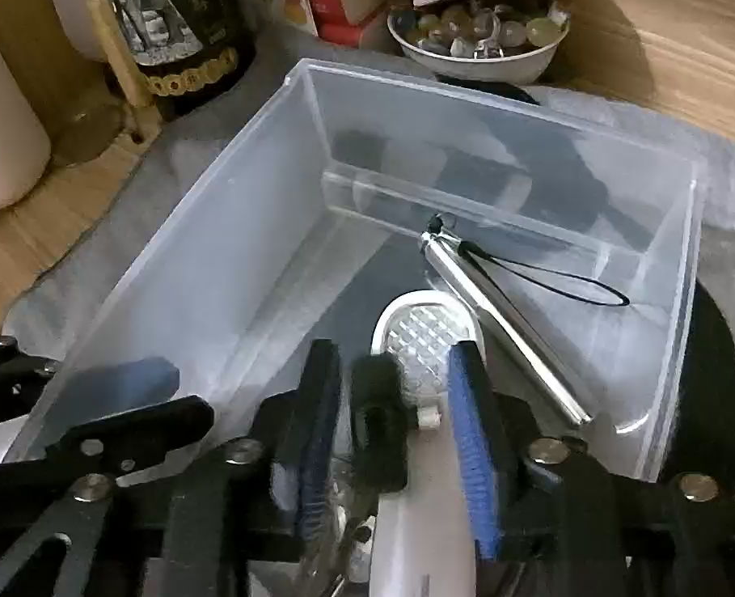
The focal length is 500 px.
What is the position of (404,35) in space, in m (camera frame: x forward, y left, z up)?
(0.255, -0.020, 0.149)

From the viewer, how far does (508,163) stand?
0.591ft

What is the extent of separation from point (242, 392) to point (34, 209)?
0.238 m

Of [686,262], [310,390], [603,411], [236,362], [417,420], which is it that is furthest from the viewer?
[236,362]

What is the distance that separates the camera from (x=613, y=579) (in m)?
0.052

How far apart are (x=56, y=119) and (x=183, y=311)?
308mm

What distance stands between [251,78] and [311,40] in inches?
1.81

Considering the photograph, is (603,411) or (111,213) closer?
(603,411)

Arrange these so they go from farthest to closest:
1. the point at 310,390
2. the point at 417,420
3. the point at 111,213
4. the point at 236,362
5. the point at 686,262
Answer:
the point at 111,213, the point at 236,362, the point at 417,420, the point at 686,262, the point at 310,390

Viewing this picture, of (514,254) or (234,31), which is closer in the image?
(514,254)

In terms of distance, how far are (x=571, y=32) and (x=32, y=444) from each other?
36.5 cm

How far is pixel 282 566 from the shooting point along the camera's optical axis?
0.537 feet

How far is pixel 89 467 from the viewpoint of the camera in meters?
0.119

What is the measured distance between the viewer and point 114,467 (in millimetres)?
132

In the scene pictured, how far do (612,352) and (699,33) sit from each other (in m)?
0.215

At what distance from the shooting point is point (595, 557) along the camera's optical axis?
0.183 ft

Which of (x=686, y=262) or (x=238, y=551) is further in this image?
(x=686, y=262)

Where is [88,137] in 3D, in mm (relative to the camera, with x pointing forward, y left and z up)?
(336, 224, 120)

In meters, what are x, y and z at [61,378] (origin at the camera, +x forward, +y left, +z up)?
(0.133, 0.096, -0.028)

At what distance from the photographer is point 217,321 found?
0.646ft

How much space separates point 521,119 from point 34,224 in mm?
320

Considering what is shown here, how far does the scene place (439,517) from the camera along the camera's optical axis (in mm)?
141

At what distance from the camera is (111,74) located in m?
0.364
